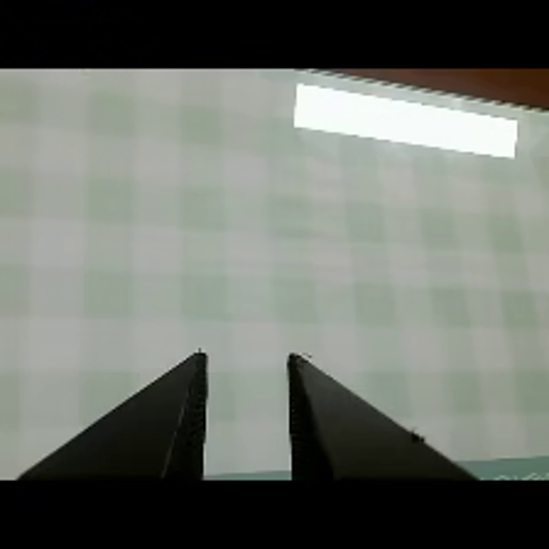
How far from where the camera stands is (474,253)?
56.8 centimetres

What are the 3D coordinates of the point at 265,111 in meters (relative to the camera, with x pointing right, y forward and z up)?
(0.009, 0.537, 0.157)

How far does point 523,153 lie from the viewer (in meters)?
0.620

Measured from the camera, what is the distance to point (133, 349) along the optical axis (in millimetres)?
444

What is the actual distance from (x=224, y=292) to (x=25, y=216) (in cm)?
16.3

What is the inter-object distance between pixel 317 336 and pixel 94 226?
202 mm

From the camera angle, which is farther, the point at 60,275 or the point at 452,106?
the point at 452,106

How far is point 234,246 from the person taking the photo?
0.493 meters

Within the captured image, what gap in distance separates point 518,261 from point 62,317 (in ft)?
1.414

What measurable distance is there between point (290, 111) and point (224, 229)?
0.454 feet

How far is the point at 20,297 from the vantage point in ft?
1.408

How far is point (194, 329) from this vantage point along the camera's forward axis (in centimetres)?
46.3

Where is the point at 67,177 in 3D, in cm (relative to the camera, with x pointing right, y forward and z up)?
(-14.9, 46.4, 8.4)

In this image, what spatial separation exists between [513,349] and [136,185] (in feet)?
1.233

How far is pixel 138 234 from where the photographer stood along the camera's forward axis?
47.0cm

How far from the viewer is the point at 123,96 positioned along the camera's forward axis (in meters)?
0.497

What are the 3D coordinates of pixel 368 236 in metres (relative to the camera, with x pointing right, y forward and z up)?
(0.103, 0.537, 0.043)

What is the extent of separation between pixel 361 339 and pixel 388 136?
0.680 feet

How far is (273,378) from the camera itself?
0.472 m
